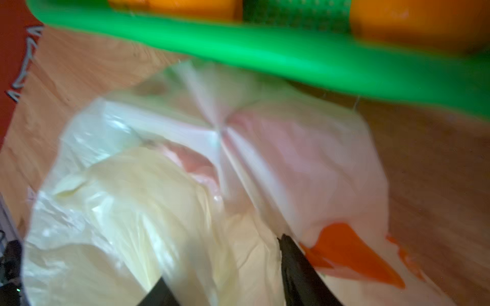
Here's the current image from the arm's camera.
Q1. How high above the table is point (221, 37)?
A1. Its height is 99 mm.

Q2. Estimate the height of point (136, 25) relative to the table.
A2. It's 99 mm up.

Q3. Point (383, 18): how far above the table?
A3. It's 49 mm up.

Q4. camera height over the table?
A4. The camera is at 157 mm.

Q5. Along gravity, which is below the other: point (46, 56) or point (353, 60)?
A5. It's point (46, 56).

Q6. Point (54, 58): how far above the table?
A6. Its height is 0 mm.

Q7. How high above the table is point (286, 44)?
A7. It's 99 mm up.

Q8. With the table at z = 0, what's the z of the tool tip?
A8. The tips are 67 mm up.

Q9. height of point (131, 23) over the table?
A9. It's 100 mm up.

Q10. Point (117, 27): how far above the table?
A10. Its height is 99 mm.

